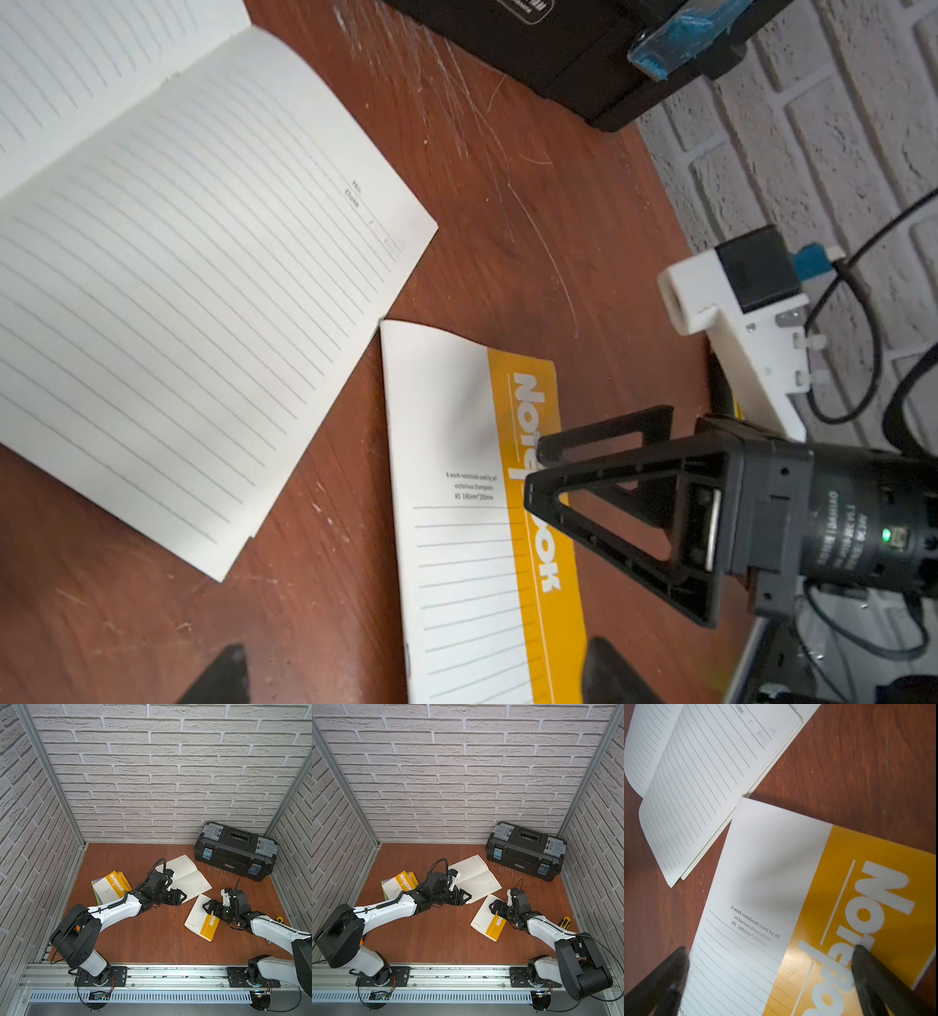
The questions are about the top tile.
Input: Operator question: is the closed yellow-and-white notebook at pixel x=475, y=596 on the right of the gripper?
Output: Yes
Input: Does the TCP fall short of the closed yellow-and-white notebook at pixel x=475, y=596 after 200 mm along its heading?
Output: No
